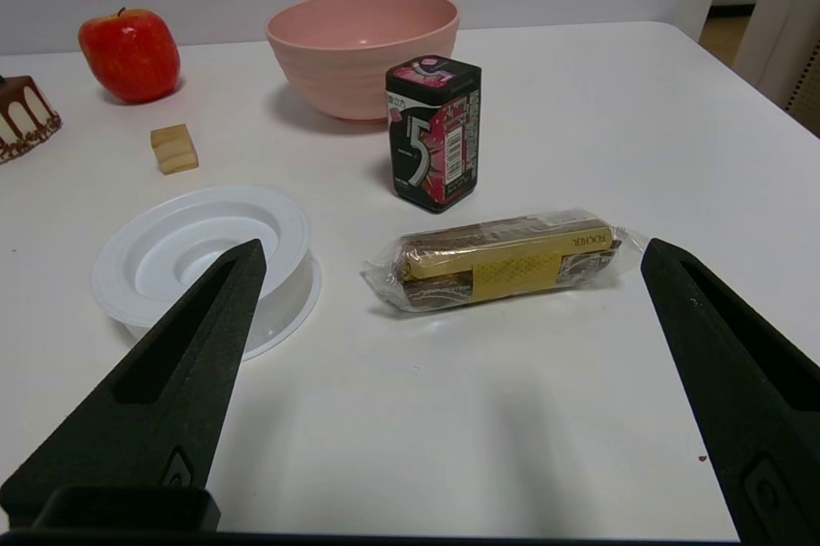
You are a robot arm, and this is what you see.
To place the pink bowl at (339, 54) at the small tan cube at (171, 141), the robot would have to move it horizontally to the left in the image.
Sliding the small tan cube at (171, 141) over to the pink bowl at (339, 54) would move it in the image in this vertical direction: up.
